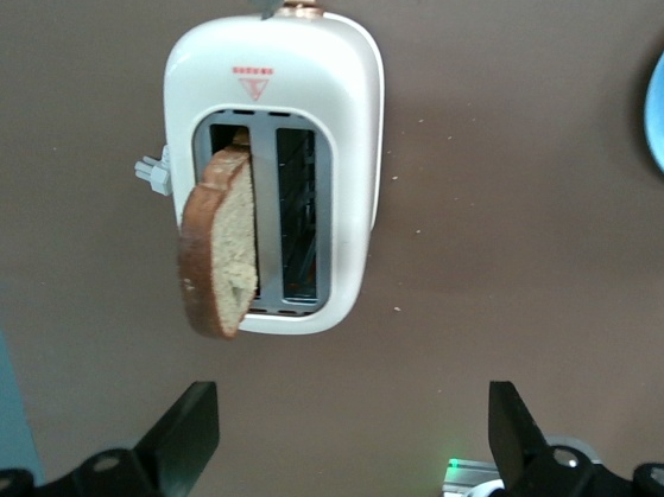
> What is the fingertip distance to the bread slice?
About 5.1 inches
